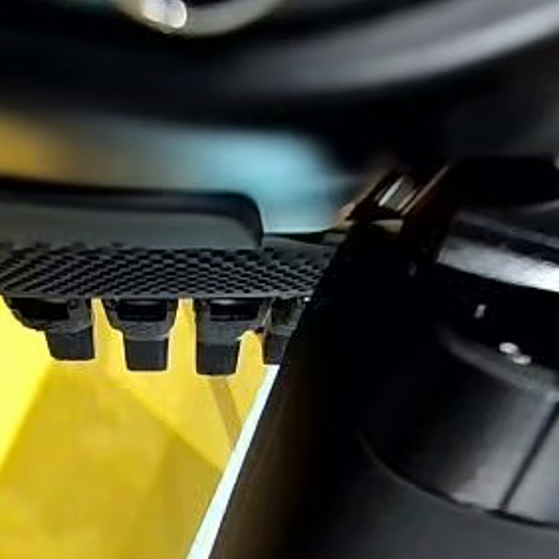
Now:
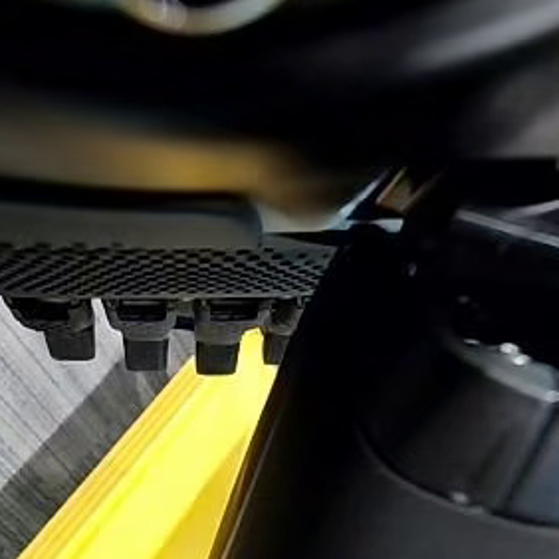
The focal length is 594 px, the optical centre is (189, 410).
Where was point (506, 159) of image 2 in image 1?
on the gripper
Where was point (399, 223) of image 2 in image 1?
on the gripper
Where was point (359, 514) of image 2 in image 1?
on the gripper
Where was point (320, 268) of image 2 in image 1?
on the gripper
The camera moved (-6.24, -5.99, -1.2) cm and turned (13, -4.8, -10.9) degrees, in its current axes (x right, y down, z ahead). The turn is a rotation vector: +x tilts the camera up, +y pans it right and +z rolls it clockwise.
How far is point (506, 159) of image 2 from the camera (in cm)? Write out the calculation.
In image 1: it moves with the camera, so can't triangulate
Estimated depth ≈ 5.2 cm
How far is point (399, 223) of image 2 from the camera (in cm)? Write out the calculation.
In image 1: it moves with the camera, so can't triangulate
Estimated depth ≈ 6.0 cm
